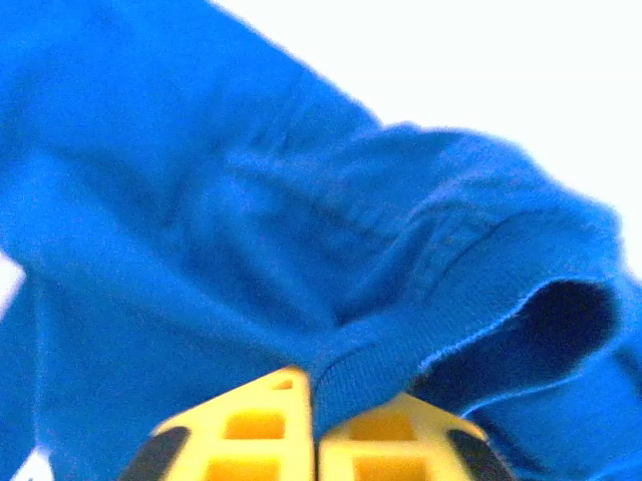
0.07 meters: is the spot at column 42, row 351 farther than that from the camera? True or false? true
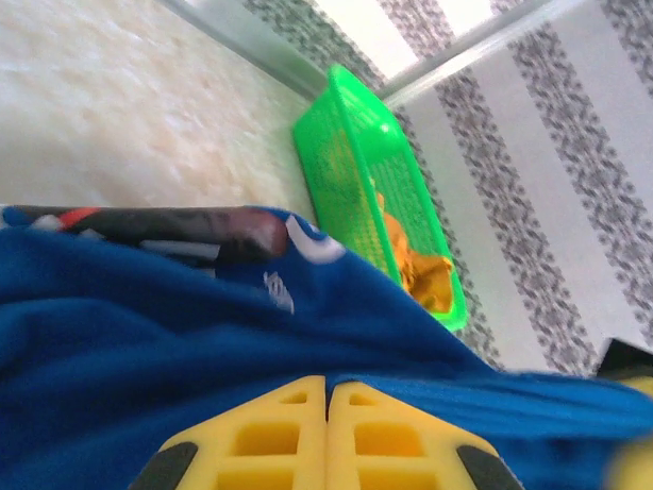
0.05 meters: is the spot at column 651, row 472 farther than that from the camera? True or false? true
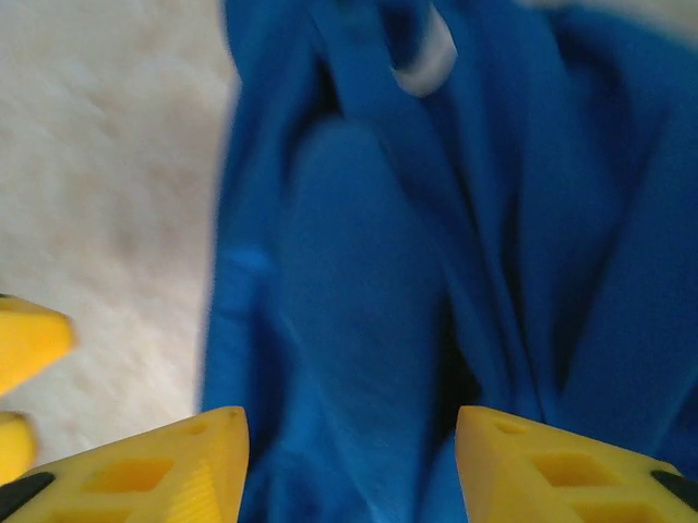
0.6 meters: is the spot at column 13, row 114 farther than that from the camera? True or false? false
